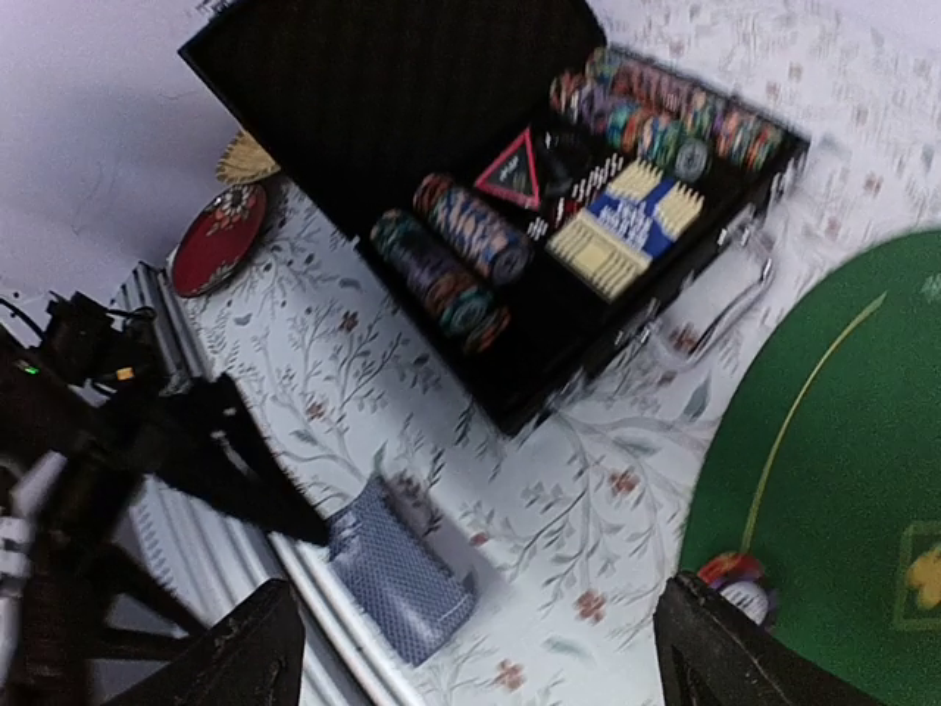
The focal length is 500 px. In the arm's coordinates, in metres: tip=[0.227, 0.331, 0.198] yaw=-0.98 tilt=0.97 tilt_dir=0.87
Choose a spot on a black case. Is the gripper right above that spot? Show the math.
Black case: pixel (368, 96)
Where the gripper would land: (604, 587)
Gap right in the image ≈ -0.108 m
Gap up in the image ≈ 0.327 m
Image right, in the arm's axes = (cos(yaw), sin(yaw)) = (cos(-0.98), sin(-0.98)) = (0.557, -0.830)
Image up, in the arm's axes = (-sin(yaw), cos(yaw)) = (0.830, 0.557)
Move = gap right × image right + gap up × image up = -0.108 × (0.557, -0.830) + 0.327 × (0.830, 0.557) = (0.211, 0.272) m
New position = tip + move = (0.227, 0.331) + (0.211, 0.272) = (0.438, 0.603) m
Length of the move = √(0.211² + 0.272²) = 0.344 m
Lined up (within 0.02 m)? 0.344 ≥ 0.02, so no
